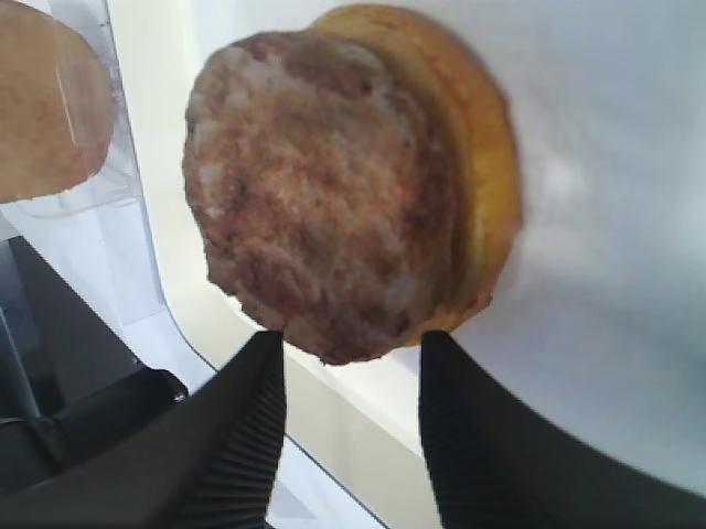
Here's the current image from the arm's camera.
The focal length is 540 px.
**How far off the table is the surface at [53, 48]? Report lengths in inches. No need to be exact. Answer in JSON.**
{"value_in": 1}

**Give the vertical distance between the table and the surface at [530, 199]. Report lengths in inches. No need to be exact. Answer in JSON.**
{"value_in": 0}

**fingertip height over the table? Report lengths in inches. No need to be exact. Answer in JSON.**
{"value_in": 2}

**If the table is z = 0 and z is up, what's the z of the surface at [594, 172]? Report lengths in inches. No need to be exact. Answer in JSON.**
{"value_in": 0}

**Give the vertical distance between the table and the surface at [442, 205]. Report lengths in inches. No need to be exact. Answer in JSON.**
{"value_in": 1}

